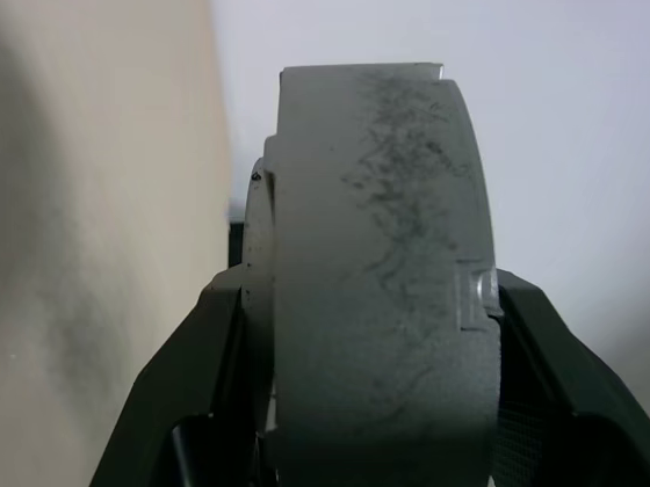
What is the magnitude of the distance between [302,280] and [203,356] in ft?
0.064

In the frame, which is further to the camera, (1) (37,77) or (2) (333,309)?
(1) (37,77)

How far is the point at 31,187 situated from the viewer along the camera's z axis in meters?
0.164

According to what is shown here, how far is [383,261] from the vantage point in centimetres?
6.3

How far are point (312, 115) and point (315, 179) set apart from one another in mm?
13

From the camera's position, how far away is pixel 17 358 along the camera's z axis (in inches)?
5.92

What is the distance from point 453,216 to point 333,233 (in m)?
0.017

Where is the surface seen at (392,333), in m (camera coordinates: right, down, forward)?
(0.009, 0.012, 0.061)

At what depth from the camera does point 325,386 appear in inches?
2.37

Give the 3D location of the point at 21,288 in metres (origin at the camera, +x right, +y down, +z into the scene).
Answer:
(-0.105, 0.016, 0.155)

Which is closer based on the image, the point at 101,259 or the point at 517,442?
the point at 517,442

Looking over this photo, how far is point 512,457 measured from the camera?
70 mm

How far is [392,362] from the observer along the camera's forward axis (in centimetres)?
6.1

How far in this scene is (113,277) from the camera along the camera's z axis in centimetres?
23.7

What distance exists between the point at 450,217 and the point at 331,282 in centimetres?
2.0

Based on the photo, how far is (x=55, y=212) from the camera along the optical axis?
0.180m

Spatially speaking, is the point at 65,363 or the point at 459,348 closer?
the point at 459,348

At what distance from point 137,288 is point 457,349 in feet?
0.826

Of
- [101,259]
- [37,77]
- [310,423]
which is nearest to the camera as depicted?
[310,423]

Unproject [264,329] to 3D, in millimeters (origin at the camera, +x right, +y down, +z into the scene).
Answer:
(-10, 14, 72)

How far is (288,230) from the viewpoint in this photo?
6.4cm

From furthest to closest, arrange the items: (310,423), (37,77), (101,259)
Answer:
(101,259)
(37,77)
(310,423)
